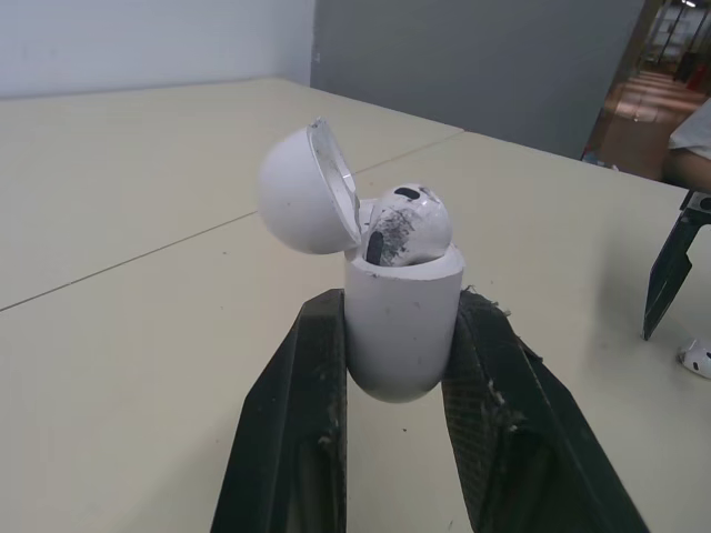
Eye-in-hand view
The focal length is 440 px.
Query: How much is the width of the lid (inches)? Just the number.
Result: 0.6
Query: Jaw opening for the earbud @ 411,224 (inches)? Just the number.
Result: 0.5
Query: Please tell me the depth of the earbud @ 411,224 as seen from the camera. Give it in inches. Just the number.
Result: 2.8
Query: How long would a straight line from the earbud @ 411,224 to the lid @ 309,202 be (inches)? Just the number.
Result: 0.7
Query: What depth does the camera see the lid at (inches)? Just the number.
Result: 2.6
